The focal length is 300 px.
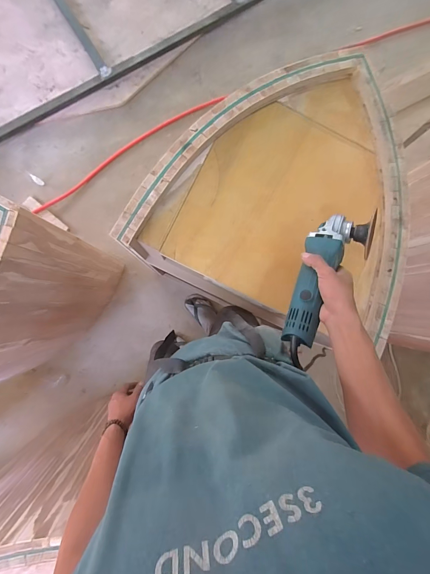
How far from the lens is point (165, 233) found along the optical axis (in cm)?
62.5

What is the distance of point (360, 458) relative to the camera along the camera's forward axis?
0.217 meters

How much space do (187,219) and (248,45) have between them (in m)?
1.535

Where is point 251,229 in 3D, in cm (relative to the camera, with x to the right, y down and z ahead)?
(8.0, -12.6, 64.6)

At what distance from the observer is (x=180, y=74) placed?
157.1cm

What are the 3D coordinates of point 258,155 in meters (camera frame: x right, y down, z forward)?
(0.096, -0.287, 0.650)

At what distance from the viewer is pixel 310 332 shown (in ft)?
1.600

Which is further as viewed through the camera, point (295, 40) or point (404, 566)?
point (295, 40)

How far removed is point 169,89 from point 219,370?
1668mm

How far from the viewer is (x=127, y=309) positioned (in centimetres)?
153.9

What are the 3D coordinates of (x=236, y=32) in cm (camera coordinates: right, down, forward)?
(11.6, -135.9, 158.3)

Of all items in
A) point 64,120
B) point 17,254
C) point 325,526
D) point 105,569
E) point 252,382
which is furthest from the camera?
point 64,120

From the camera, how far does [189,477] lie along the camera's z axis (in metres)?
0.257

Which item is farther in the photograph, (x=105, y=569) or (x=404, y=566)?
(x=105, y=569)

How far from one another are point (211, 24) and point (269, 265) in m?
1.625

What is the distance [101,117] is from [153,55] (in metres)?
0.430

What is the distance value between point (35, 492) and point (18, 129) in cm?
162.4

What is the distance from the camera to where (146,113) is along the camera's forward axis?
1579mm

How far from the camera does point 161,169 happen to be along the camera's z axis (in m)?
0.595

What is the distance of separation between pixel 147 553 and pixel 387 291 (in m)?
0.624

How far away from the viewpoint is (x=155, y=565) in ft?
0.627

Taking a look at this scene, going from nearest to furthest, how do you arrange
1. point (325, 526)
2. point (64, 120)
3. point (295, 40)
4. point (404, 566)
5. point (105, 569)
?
1. point (404, 566)
2. point (325, 526)
3. point (105, 569)
4. point (64, 120)
5. point (295, 40)

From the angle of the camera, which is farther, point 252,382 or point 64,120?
point 64,120
